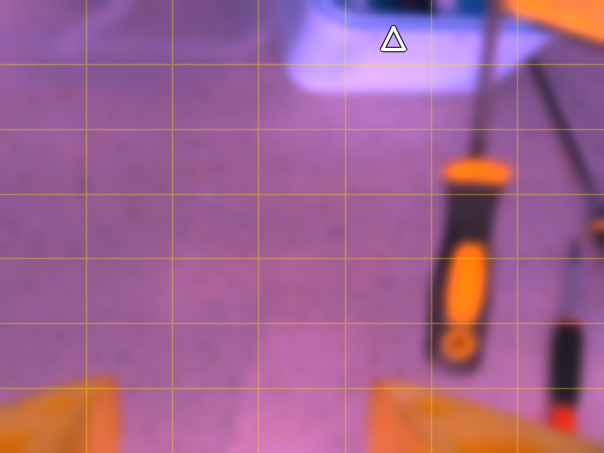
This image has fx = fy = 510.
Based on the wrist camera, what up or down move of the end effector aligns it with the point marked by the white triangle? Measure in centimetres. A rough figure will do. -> 4 cm up
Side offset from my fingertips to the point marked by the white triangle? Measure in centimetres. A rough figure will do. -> 7 cm right
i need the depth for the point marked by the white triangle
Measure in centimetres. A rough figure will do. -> ~25 cm
